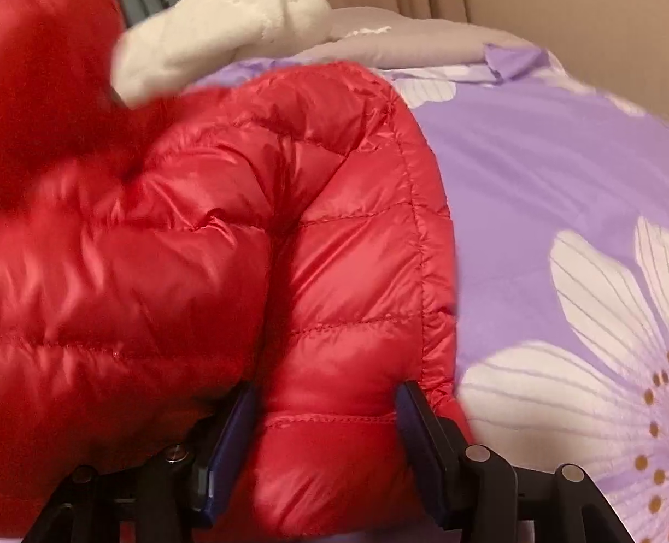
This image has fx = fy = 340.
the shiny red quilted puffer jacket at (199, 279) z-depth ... 8 centimetres.
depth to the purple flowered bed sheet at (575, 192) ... 18 centimetres.
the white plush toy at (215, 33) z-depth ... 42 centimetres.
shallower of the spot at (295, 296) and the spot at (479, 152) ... The spot at (295, 296).
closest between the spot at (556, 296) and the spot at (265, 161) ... The spot at (265, 161).
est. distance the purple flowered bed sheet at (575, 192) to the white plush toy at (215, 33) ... 54 centimetres.
